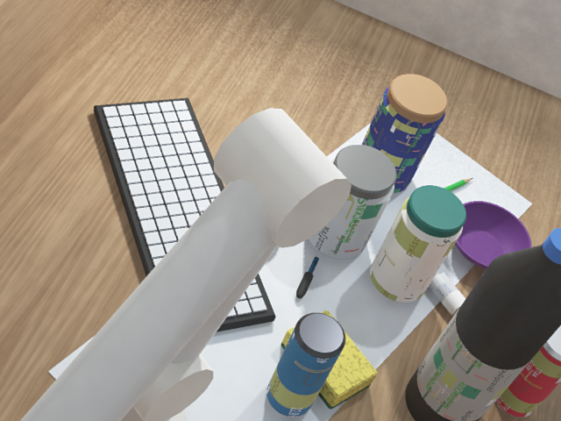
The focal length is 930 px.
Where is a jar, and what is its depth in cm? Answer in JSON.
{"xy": [417, 243], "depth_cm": 106.0}
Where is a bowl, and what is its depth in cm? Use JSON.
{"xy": [490, 233], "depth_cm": 125.5}
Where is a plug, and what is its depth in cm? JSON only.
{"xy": [306, 280], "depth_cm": 112.3}
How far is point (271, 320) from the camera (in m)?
1.082
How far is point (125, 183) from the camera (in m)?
1.148
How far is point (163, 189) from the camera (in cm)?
115.3
